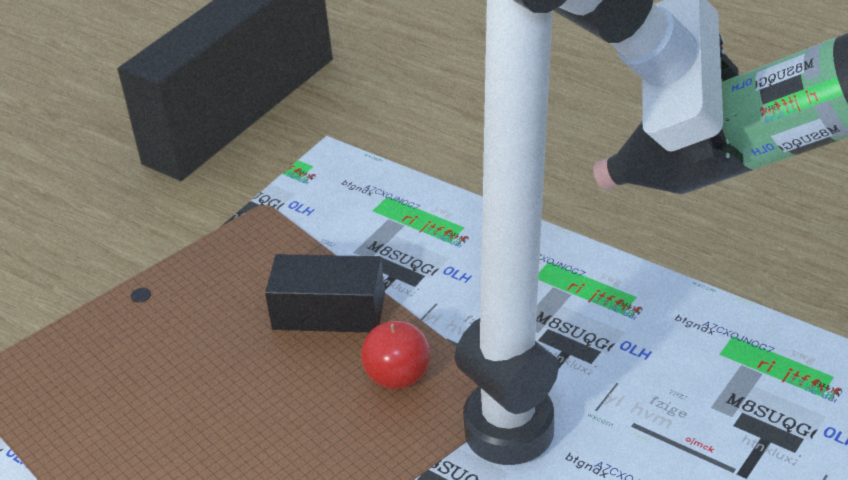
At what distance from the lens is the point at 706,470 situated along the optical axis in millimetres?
1315

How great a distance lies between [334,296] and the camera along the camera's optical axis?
144.6 cm

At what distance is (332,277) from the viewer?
1463mm

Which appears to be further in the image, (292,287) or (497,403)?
(292,287)

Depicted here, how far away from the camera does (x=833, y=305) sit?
263.0 centimetres

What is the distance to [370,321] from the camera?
146.5cm

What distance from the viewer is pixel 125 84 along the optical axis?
294.0cm

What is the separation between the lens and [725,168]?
4.348ft

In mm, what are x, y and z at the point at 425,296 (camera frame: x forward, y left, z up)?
(1516, -2, -60)

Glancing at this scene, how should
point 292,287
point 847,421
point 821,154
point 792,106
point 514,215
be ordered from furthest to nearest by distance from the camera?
point 821,154 → point 292,287 → point 847,421 → point 792,106 → point 514,215

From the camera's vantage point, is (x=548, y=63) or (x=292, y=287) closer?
(x=548, y=63)

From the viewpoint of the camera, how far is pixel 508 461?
1324 mm

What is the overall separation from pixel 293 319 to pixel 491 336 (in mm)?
295

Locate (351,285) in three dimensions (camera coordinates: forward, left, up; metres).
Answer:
(1.452, 0.074, -0.046)

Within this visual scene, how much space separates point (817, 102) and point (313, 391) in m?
0.556

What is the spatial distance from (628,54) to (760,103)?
0.471ft

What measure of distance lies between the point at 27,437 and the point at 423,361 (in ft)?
1.297
